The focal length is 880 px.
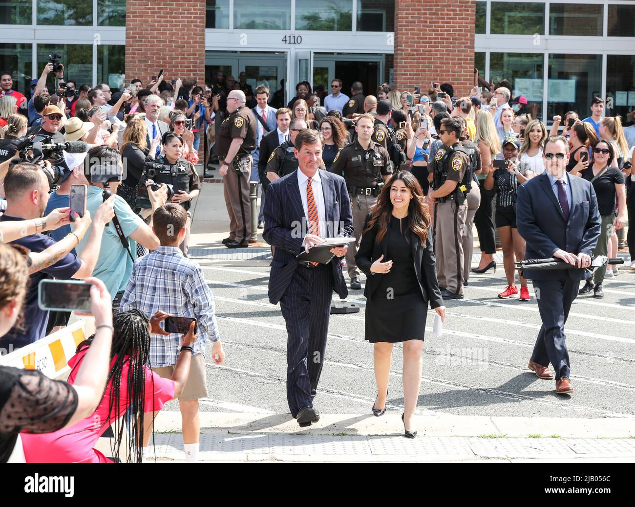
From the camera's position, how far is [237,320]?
972 cm

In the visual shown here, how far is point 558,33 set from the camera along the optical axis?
886 inches

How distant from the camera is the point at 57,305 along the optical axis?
2998 millimetres

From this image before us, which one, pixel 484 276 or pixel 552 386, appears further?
pixel 484 276

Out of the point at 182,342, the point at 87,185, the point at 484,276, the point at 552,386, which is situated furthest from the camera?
the point at 484,276

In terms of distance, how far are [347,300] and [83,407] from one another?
784 cm

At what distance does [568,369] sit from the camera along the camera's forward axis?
7.41 m

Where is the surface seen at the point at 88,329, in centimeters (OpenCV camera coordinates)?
(-143, 47, 548)

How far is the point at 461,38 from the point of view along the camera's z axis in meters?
20.2

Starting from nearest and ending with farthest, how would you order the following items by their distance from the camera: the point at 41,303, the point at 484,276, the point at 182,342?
1. the point at 41,303
2. the point at 182,342
3. the point at 484,276

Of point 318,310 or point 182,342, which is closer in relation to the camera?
point 182,342

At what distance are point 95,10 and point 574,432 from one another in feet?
59.4

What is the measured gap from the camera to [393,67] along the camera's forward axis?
69.7 ft

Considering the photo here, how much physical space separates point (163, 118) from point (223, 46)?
26.3 ft

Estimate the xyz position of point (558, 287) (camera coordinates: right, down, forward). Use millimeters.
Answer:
(2080, 291, 7574)

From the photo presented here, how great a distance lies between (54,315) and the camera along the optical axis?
5969mm

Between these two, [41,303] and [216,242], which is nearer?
[41,303]

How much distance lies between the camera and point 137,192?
9547mm

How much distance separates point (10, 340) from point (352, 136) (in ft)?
28.5

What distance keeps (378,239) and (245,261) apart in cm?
660

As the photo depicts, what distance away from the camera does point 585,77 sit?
893 inches

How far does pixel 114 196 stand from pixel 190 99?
13.8 metres

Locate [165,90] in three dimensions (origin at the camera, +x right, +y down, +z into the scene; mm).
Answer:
(-3084, -3307, 17844)
